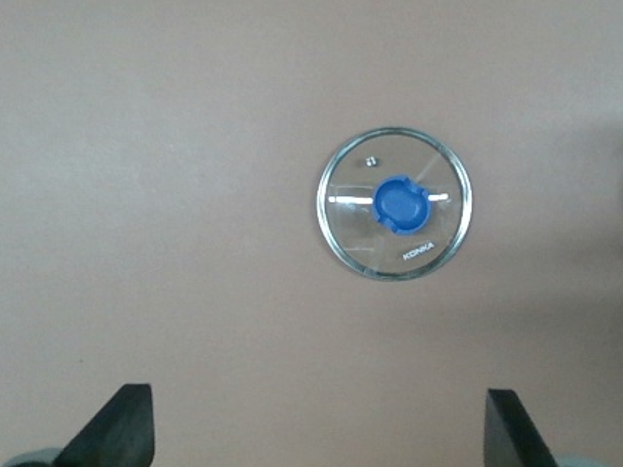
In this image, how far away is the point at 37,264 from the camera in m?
0.647

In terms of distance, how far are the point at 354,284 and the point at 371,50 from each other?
10.41 inches

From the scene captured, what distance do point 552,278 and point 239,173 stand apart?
0.376 meters

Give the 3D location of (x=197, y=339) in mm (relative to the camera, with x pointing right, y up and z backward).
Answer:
(-126, -118, -647)

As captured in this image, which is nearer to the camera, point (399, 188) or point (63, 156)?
point (399, 188)

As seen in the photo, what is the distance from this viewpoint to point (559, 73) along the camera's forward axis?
61.8 cm

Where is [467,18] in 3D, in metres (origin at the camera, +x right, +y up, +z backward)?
(0.177, 0.244, -0.617)

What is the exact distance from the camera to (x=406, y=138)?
62.7cm

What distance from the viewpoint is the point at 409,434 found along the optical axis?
646 millimetres

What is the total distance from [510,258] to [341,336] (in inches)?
8.36

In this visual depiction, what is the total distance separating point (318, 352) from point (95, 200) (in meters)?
0.300

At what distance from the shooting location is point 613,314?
632mm

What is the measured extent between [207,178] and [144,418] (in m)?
0.501

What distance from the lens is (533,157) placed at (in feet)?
2.049

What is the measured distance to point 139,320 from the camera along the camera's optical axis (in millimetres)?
648

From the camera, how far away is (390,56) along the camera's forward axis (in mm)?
622

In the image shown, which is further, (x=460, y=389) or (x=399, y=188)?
(x=460, y=389)

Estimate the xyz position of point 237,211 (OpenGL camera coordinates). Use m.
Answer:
(-0.081, 0.025, -0.637)

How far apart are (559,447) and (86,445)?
648 millimetres

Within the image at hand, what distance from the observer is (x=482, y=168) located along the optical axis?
0.627 metres

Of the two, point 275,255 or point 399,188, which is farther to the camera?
point 275,255
